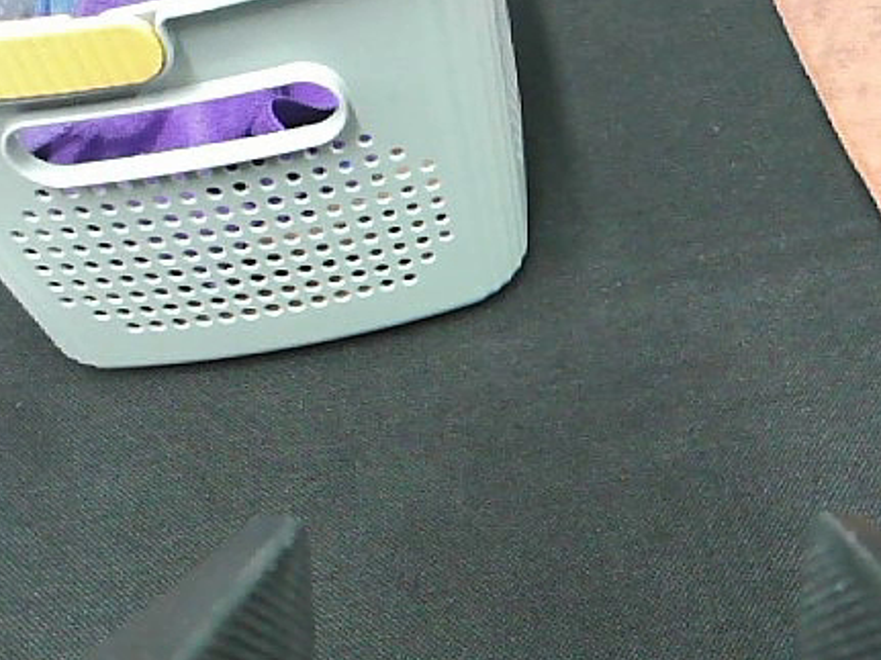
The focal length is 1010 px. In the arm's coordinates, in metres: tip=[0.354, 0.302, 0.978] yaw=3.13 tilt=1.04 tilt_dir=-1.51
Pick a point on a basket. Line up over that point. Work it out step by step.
Basket: pixel (313, 184)
Spot straight below the gripper: below the image
Gap right in the image ≈ -0.107 m
Gap up in the image ≈ 0.237 m
Image right, in the arm's axes = (cos(yaw), sin(yaw)) = (cos(3.13), sin(3.13)) = (-1.000, 0.012)
Image up, in the arm's axes = (-sin(yaw), cos(yaw)) = (-0.012, -1.000)
Move = gap right × image right + gap up × image up = -0.107 × (-1.000, 0.012) + 0.237 × (-0.012, -1.000) = (0.104, -0.238) m
Target = tip + move = (0.354, 0.302) + (0.104, -0.238) = (0.458, 0.064) m
Distance to move = √(0.104² + (-0.238)²) = 0.260 m
Lined up before moving (within 0.02 m)? 0.260 ≥ 0.02, so no
